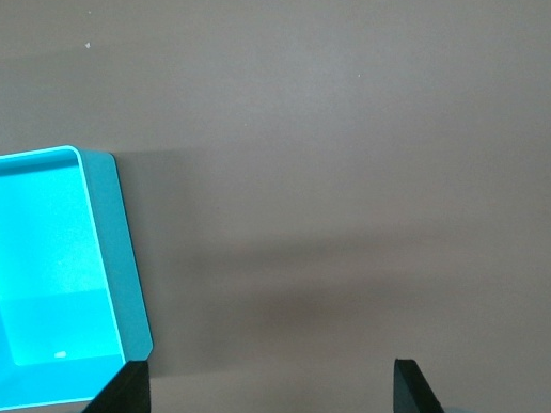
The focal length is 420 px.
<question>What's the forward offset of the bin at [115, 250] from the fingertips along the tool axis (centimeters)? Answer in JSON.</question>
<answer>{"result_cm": 37.2}</answer>
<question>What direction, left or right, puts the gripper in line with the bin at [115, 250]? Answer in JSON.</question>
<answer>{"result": "left"}</answer>
